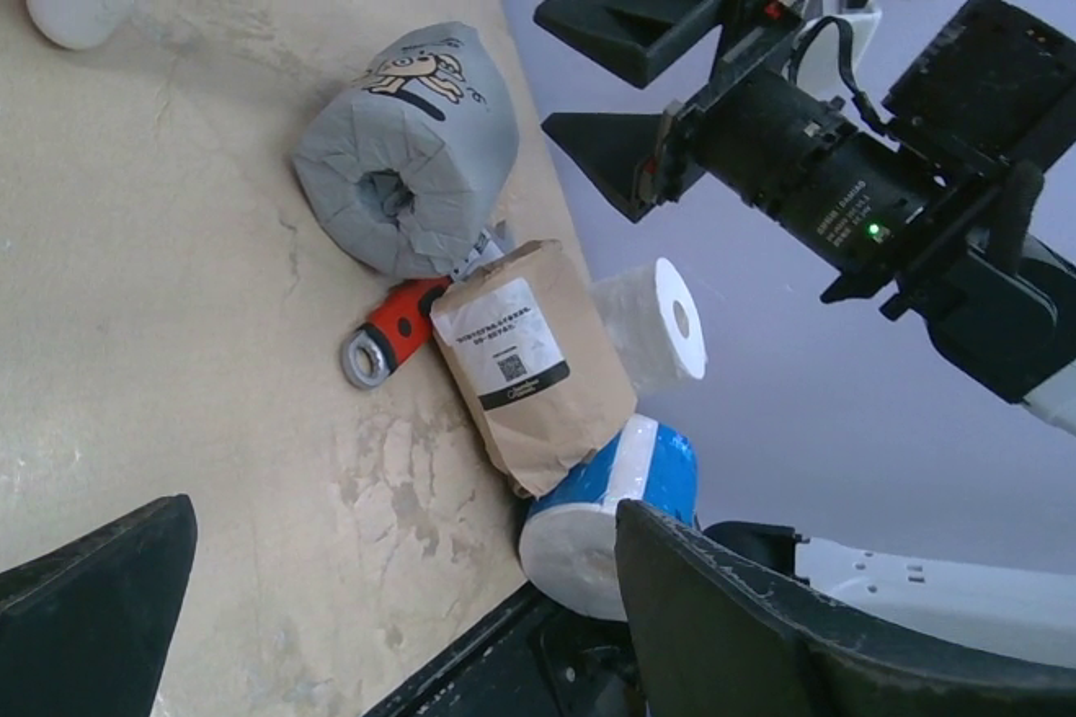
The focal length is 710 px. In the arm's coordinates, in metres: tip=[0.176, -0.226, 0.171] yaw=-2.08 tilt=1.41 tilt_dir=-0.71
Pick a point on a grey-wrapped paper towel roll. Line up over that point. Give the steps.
Grey-wrapped paper towel roll: pixel (405, 151)
Where the gripper would land: (42, 604)
Error right in the image ≈ 0.090 m
Error up in the image ≈ 0.233 m
Image right, in the arm's axes = (cos(yaw), sin(yaw)) = (cos(-2.08), sin(-2.08)) = (-0.487, -0.873)
Image up, in the arm's axes = (-sin(yaw), cos(yaw)) = (0.873, -0.487)
Move = error right × image right + error up × image up = 0.090 × (-0.487, -0.873) + 0.233 × (0.873, -0.487) = (0.160, -0.192) m
Target = tip + move = (0.176, -0.226) + (0.160, -0.192) = (0.336, -0.418) m
Length of the move = √(0.160² + (-0.192)²) = 0.250 m
Lined up already (within 0.02 m)? 0.250 ≥ 0.02, so no
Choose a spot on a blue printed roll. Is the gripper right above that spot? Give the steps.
Blue printed roll: pixel (642, 466)
Where the gripper would land: (42, 604)
Error right in the image ≈ 0.308 m
Error up in the image ≈ 0.123 m
Image right, in the arm's axes = (cos(yaw), sin(yaw)) = (cos(-2.08), sin(-2.08)) = (-0.487, -0.873)
Image up, in the arm's axes = (-sin(yaw), cos(yaw)) = (0.873, -0.487)
Move = error right × image right + error up × image up = 0.308 × (-0.487, -0.873) + 0.123 × (0.873, -0.487) = (-0.043, -0.329) m
Target = tip + move = (0.176, -0.226) + (-0.043, -0.329) = (0.133, -0.555) m
Length of the move = √((-0.043)² + (-0.329)²) = 0.332 m
Lined up (within 0.02 m)? 0.332 ≥ 0.02, so no
